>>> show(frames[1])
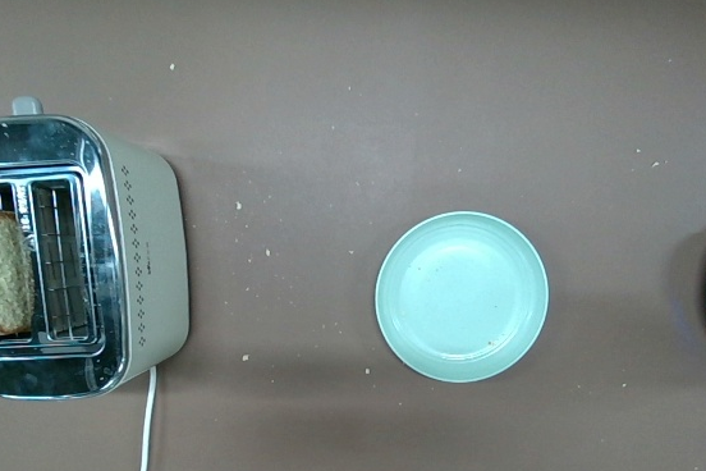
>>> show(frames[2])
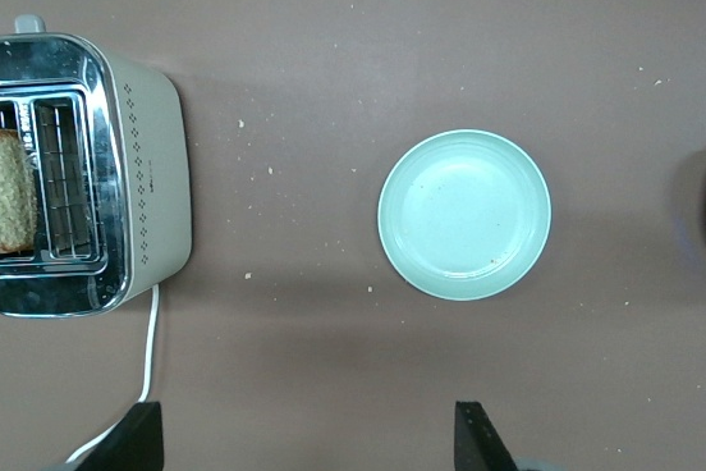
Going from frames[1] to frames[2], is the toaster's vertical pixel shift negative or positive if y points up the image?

positive

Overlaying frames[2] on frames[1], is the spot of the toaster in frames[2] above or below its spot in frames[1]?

above

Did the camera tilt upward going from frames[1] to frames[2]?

no

